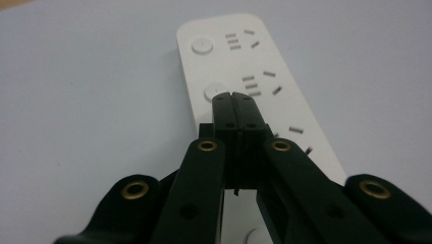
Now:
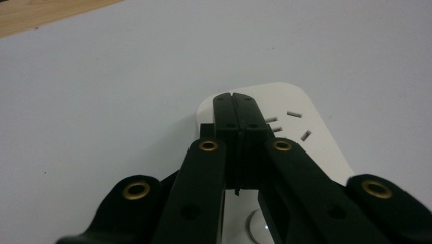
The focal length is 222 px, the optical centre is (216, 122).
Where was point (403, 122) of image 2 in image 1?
[351, 52]
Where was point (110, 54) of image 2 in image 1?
[118, 9]
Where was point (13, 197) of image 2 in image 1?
[51, 97]
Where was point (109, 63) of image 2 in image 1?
[117, 15]
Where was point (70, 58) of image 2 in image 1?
[88, 12]
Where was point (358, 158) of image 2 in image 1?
[308, 76]
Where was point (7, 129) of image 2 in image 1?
[44, 58]
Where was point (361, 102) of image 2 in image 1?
[318, 39]
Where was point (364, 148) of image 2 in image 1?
[314, 70]
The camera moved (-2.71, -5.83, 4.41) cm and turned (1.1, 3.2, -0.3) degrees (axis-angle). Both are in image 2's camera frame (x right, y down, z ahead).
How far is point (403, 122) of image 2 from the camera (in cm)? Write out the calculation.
In image 1: (351, 52)
Lens distortion: small
Without the rotation = (351, 52) rotated by (-1.1, -3.2, 0.3) degrees = (334, 59)
Disparity in x = 334 − 403 = -69 px
Pixels from centre = 334 − 216 = 118 px
Depth = (focal length × move right − pixels from centre × move ahead) ÷ disparity = (222 × (-2.71) − 118 × 4.41) ÷ (-69) = (-601.62 − 520.38) ÷ (-69) = -1122 ÷ (-69) = 16.3 cm
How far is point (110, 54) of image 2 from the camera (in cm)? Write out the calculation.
In image 1: (118, 9)
Lens distortion: small
Without the rotation = (118, 9) rotated by (-1.1, -3.2, 0.3) degrees = (104, 11)
Disparity in y = 11 − 54 = -43 px
Pixels from centre = 11 − 122 = -111 px
Depth = (focal length × move down − pixels from centre × move ahead) ÷ disparity = (222 × (-5.83) − (-111) × 4.41) ÷ (-43) = (-1294.26 − (-489.51)) ÷ (-43) = -804.75 ÷ (-43) = 18.7 cm
